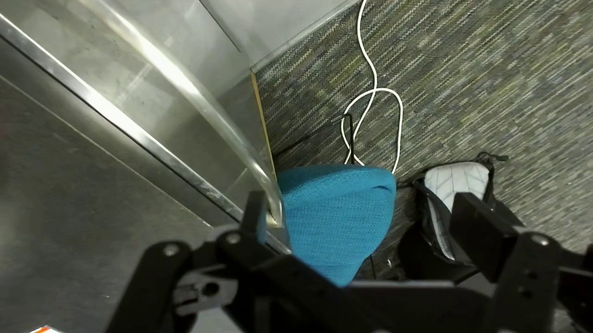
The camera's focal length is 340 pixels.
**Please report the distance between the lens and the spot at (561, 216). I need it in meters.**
2.351 m from the camera.

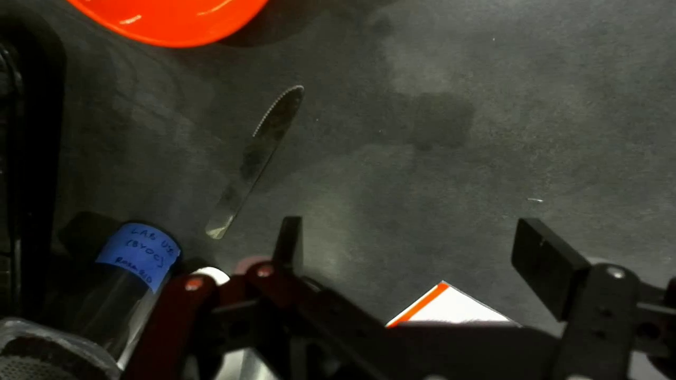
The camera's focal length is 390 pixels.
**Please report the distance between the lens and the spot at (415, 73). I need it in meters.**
0.231 m from the camera.

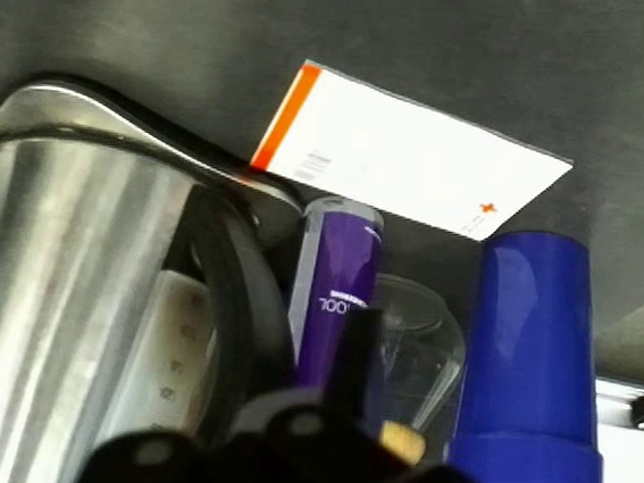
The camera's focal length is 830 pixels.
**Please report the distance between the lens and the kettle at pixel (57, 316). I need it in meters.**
0.407 m from the camera.

